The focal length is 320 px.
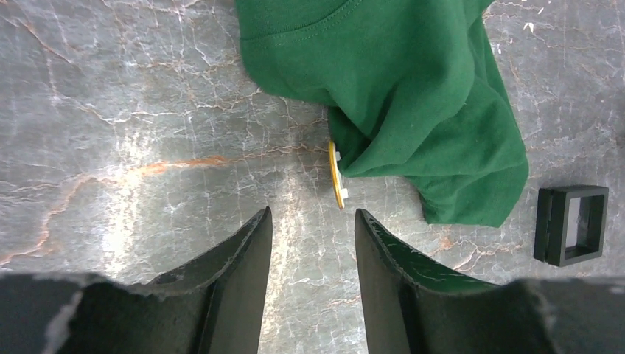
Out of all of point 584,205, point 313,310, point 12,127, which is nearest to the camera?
point 12,127

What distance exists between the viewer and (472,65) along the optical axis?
158mm

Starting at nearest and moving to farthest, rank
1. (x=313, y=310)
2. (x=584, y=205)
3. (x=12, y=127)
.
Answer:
(x=12, y=127), (x=313, y=310), (x=584, y=205)

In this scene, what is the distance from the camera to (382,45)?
0.531ft

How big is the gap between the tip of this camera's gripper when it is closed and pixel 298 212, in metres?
0.064

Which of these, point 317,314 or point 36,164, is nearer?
point 36,164

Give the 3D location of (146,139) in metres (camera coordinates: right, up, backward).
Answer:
(-0.095, 0.022, -0.176)

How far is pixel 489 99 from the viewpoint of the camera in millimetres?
191

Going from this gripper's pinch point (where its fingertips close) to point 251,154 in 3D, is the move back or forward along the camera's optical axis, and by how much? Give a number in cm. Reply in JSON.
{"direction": "forward", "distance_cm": 4.8}

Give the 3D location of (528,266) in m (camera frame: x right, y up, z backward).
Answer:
(0.200, -0.084, -0.301)

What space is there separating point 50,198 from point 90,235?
0.027 m

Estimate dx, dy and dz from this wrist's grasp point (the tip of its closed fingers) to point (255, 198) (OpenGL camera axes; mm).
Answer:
(-37, 6, -52)

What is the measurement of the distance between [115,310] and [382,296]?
0.066 metres

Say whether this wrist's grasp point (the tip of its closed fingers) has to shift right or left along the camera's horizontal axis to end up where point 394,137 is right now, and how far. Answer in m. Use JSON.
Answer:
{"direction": "right", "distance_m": 0.042}

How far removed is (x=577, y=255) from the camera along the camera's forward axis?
0.295m

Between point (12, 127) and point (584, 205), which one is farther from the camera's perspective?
point (584, 205)

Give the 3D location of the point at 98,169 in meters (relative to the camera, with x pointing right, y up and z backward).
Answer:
(-0.117, 0.005, -0.169)

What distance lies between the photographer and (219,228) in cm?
19.5

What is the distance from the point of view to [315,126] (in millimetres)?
210

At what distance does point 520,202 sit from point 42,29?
0.359 m

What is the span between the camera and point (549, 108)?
28.8 centimetres

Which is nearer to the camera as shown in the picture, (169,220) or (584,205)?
(169,220)

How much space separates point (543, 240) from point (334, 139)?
9.14 inches

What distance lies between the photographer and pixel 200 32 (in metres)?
0.179

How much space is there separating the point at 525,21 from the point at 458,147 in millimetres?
154

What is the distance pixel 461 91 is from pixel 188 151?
14.9 cm

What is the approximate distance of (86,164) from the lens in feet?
0.547
